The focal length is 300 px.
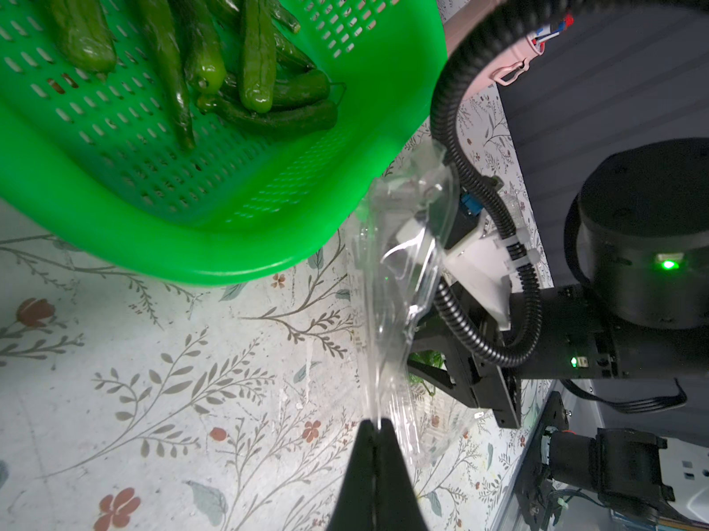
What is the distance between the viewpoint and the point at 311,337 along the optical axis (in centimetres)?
22.5

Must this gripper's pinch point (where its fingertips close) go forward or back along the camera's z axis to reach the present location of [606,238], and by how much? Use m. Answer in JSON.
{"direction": "forward", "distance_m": 0.023}

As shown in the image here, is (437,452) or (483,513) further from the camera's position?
(483,513)

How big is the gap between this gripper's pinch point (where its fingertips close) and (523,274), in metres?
0.124

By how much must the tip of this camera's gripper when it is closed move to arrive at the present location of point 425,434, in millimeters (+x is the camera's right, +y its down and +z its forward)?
(64, 104, 191)

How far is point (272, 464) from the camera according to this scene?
7.65 inches

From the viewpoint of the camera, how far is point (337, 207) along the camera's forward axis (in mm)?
136

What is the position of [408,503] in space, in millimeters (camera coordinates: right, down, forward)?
(12, 47, 62)

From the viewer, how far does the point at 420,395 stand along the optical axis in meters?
0.289

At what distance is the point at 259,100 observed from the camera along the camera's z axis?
19.2 centimetres

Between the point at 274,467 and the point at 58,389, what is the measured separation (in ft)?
0.390

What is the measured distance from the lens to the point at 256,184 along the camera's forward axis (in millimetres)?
206

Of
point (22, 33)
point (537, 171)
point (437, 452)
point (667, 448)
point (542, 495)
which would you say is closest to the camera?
point (22, 33)

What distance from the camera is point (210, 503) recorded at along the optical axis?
171 mm

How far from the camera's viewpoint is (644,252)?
0.109 m

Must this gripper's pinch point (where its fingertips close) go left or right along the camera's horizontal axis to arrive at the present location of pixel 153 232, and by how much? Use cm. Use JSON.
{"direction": "left", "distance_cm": 6.6}

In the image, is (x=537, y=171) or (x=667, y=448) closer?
(x=667, y=448)

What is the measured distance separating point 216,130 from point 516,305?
0.221 meters

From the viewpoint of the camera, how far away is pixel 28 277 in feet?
0.468

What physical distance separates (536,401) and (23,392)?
549 millimetres

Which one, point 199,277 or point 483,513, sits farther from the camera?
point 483,513

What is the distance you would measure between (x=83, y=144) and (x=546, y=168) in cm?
67.8

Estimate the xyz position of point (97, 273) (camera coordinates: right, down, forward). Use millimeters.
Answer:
(-127, 4, 157)

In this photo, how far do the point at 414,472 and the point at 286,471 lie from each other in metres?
0.133

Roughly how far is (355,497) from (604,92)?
2.230 feet

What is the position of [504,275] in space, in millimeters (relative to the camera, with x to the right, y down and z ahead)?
(92, 5, 176)

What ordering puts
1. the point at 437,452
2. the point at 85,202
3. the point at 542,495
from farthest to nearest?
the point at 542,495 → the point at 437,452 → the point at 85,202
